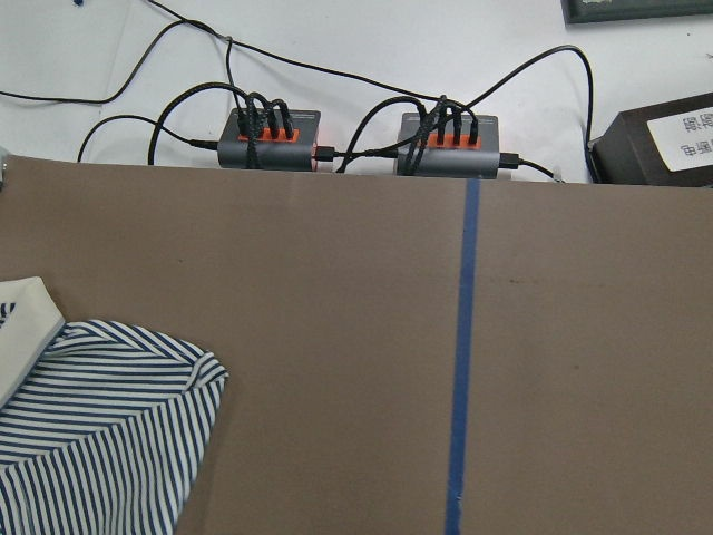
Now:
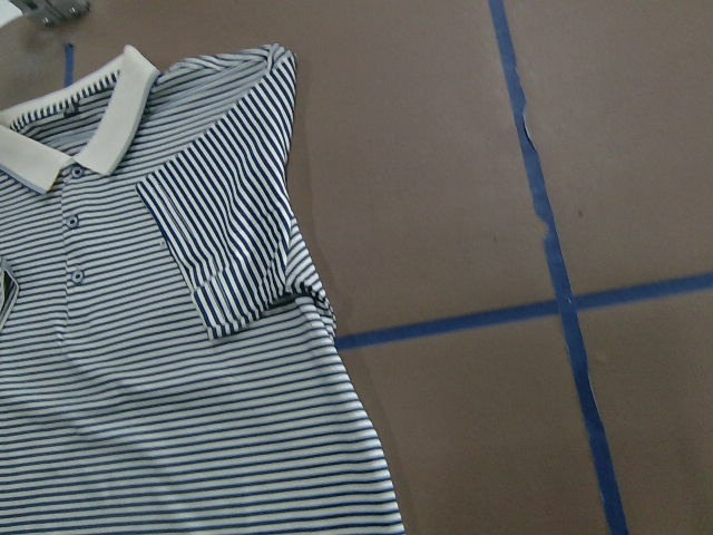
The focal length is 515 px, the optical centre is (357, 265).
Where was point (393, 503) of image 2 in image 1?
out of view
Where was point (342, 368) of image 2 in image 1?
out of view
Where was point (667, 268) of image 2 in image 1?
out of view
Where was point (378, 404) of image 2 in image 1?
out of view
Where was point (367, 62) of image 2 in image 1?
[304, 421]
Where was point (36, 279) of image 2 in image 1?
out of view
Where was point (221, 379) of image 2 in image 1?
out of view
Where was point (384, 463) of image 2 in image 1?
out of view
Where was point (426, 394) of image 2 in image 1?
out of view
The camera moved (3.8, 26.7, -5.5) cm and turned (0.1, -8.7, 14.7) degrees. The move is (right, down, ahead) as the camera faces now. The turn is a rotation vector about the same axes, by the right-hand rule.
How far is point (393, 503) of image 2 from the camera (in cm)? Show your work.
Match in image 1: out of view, so can't triangulate
Depth ≈ 31.5 cm
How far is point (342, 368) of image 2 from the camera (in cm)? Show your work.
Match in image 1: out of view, so can't triangulate
Depth ≈ 34.9 cm
